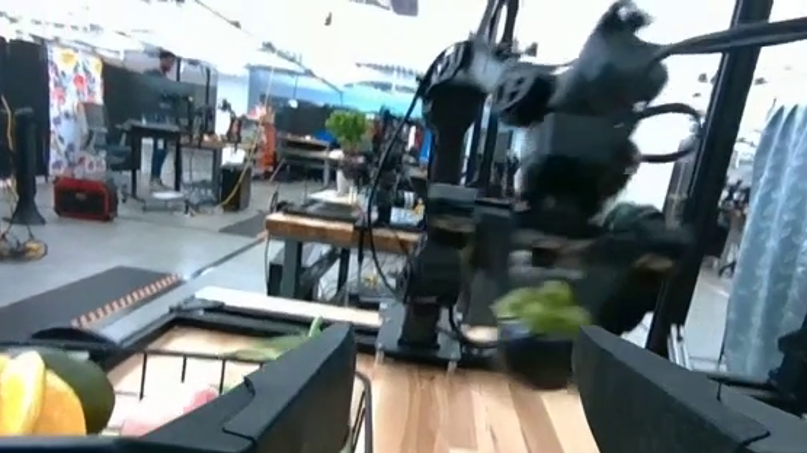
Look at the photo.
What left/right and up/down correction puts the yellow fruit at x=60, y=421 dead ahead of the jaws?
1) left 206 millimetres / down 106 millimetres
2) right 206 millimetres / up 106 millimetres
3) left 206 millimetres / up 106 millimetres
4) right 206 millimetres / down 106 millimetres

1

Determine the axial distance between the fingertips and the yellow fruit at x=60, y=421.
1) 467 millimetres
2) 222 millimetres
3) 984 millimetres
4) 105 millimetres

4

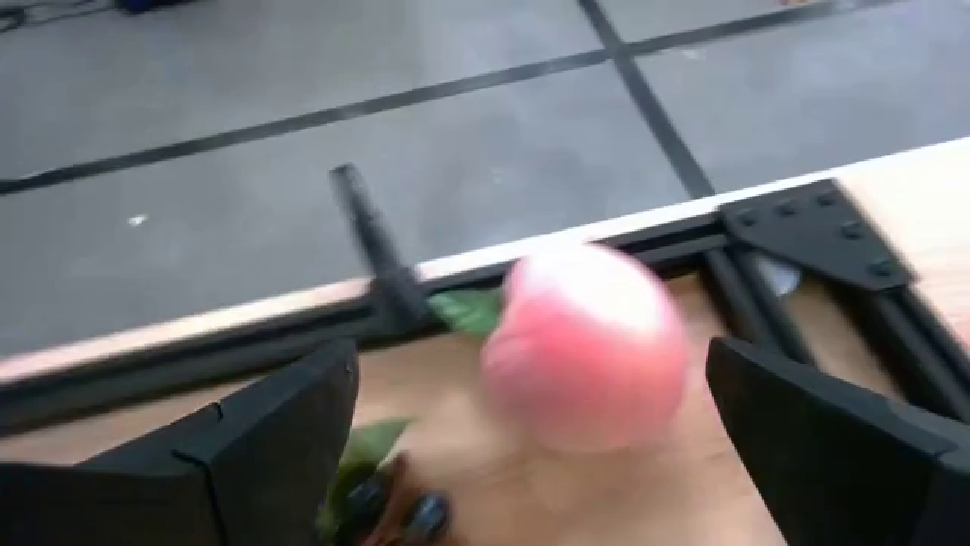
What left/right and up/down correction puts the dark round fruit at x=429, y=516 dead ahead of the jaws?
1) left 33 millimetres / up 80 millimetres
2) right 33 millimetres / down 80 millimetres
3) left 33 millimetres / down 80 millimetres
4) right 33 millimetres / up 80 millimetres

3

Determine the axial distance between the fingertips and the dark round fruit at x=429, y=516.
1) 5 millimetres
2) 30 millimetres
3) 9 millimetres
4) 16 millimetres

2

